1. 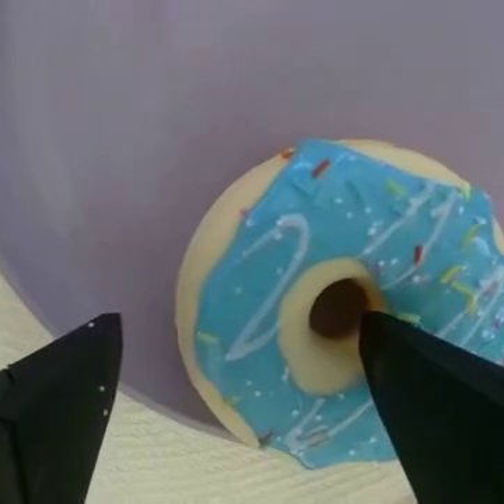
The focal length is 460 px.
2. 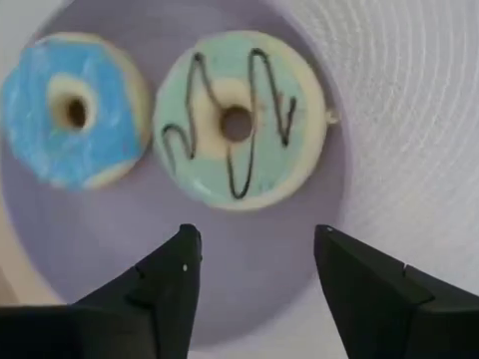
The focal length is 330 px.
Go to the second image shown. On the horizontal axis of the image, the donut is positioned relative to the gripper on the left.
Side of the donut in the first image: right.
